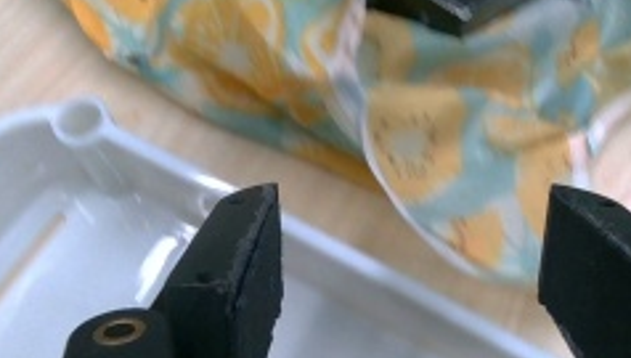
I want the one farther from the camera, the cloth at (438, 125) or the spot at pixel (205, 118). the spot at pixel (205, 118)
